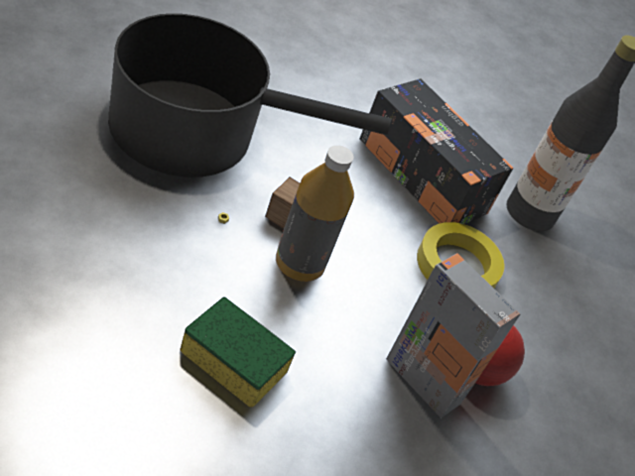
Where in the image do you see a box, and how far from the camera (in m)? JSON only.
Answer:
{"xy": [437, 154], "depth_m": 1.243}

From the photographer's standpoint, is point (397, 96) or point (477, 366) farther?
point (397, 96)

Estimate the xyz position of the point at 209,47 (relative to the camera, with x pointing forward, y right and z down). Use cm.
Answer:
(129.5, -14.9, -26.4)

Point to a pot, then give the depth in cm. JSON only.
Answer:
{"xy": [200, 80], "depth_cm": 133.6}

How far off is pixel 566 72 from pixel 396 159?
490 millimetres

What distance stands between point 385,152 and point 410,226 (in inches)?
4.95

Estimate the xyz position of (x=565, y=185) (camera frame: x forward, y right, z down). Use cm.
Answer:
(126.1, 33.4, -7.0)

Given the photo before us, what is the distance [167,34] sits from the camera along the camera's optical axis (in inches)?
50.11

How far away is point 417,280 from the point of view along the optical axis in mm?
1198

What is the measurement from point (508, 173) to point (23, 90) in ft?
2.161

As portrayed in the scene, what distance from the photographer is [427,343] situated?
103.1cm

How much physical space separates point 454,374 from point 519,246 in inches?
13.23

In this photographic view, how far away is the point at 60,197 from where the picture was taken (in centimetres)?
113.7

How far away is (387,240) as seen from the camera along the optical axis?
4.047 feet

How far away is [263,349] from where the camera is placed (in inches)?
39.76

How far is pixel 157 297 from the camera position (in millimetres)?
1072

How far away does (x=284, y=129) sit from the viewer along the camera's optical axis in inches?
52.47

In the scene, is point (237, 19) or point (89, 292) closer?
point (89, 292)

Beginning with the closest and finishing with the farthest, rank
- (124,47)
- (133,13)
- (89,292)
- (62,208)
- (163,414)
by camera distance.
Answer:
1. (163,414)
2. (89,292)
3. (62,208)
4. (124,47)
5. (133,13)
